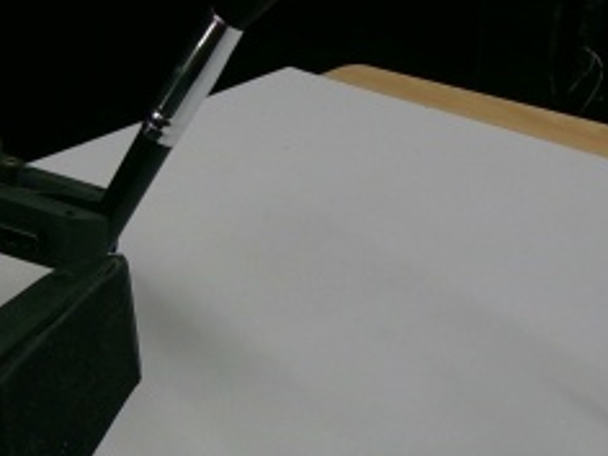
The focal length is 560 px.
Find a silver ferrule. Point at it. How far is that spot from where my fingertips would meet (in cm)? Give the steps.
Where the fingertips would meet: at (395, 287), depth ~ 11.2 cm
Silver ferrule: at (199, 68), depth ~ 17.0 cm
Forward = object depth - fingertip depth = 17.0 - 11.2 = 5.8 cm
Right of the fingertips ~ -5.5 cm
Down from the fingertips ~ -6.3 cm
Straight-line distance = sqrt(forward**2 + right**2 + down**2) = sqrt(5.8**2 + (-5.5)**2 + (-6.3)**2) = 10.2 cm
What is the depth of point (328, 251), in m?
0.343
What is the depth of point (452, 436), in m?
0.230
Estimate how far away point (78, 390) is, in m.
0.072
